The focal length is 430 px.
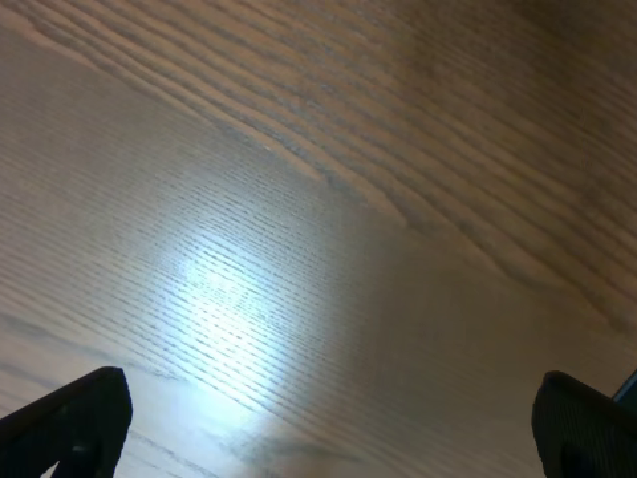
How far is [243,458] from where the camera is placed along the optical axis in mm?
342

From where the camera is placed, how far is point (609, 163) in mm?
267

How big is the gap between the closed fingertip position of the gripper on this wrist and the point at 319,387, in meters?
0.238

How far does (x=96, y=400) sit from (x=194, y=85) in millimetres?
226

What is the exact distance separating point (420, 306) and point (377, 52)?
0.551 ft

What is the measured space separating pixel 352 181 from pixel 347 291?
0.251ft

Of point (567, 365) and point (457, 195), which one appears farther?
point (567, 365)

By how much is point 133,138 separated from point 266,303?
14.0cm

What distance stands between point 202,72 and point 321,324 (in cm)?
18.4

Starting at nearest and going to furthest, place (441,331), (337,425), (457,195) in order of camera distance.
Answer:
(457,195), (441,331), (337,425)

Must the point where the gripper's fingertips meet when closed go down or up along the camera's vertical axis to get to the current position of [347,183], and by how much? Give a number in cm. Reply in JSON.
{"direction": "up", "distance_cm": 6.9}

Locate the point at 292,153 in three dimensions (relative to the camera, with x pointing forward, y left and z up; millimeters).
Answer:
(277, 16, 55)

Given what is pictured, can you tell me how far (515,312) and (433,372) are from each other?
0.238 ft

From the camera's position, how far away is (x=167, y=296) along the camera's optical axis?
30.8 centimetres

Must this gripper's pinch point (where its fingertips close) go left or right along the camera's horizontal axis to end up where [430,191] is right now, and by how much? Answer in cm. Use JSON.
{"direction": "right", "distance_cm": 7.2}

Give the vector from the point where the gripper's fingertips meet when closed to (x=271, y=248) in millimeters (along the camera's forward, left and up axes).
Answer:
(199, 33, 27)

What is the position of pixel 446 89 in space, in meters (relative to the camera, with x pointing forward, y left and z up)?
(0.261, -0.079, 0.091)

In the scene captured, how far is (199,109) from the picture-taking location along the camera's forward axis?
273 millimetres

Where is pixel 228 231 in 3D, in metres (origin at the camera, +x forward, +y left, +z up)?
(0.293, 0.060, 0.005)

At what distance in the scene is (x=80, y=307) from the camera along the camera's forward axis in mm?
314

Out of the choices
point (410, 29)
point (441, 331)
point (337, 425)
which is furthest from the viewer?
point (337, 425)

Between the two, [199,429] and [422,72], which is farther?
[199,429]

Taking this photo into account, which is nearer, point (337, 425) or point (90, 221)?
point (90, 221)

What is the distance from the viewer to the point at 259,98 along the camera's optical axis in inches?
10.59

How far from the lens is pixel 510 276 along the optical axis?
290 millimetres

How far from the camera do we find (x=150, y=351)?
1.051 ft

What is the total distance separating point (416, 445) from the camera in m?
0.330
